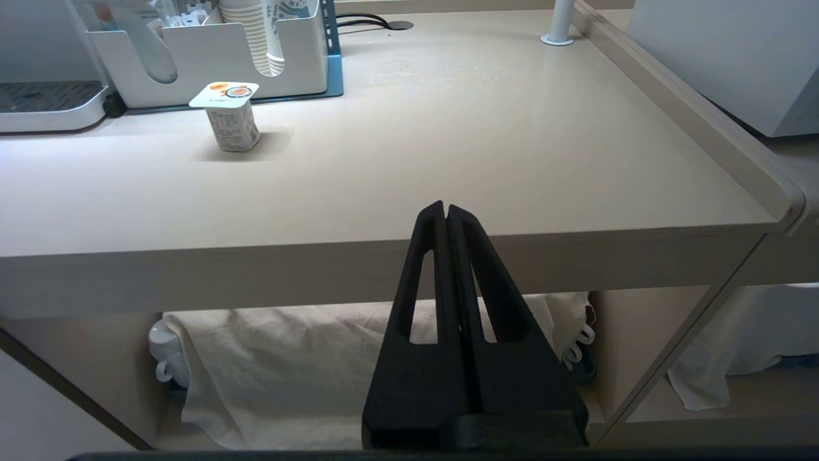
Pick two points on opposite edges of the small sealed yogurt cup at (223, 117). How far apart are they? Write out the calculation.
Physical span ≈ 8.0 cm
Edge pixels: (223, 81), (224, 151)
Apparent span = √((224 − 223)² + (151 − 81)²) = 70 px
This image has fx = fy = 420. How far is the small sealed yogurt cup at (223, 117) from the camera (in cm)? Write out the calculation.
Distance from the camera = focal length × physical span ÷ apparent span = 420 × 8.0 ÷ 70 = 48.0 cm
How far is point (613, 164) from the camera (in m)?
0.459
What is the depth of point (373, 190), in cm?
43.2
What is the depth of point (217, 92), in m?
0.471
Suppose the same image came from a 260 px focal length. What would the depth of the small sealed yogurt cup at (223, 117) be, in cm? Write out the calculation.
Distance from the camera = focal length × physical span ÷ apparent span = 260 × 8.0 ÷ 70 = 29.7 cm
